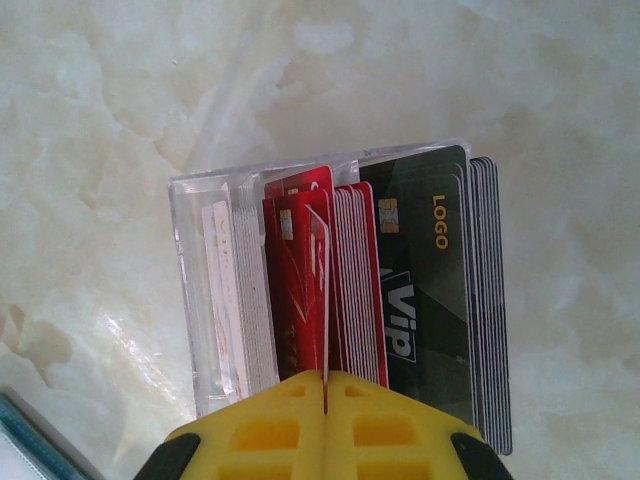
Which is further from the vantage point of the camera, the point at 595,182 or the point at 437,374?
the point at 595,182

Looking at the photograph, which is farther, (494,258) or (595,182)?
(595,182)

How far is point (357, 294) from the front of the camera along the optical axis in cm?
11.6

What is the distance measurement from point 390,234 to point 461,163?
3.2 cm

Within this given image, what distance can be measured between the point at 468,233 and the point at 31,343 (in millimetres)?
214

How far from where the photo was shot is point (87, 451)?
20.0 cm

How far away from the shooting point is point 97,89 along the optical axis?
184mm

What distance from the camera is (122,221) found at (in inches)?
7.43

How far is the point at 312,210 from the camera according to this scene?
118 mm

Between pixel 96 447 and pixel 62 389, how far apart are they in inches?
1.36

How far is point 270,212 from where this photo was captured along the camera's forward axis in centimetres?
13.4

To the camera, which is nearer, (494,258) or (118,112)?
(494,258)

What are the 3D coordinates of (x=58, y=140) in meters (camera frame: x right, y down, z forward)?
(-0.126, -0.050, 0.188)

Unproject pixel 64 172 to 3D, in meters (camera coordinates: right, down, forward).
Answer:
(-0.124, -0.035, 0.189)

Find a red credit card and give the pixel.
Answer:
(324, 290)

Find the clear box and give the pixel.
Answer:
(205, 290)

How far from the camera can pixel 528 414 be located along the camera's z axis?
18.3 centimetres

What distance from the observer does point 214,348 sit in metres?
0.18

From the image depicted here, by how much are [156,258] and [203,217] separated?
0.04 metres

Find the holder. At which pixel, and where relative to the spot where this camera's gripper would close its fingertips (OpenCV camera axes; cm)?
(25,440), offset (-14.7, 6.2, 10.1)
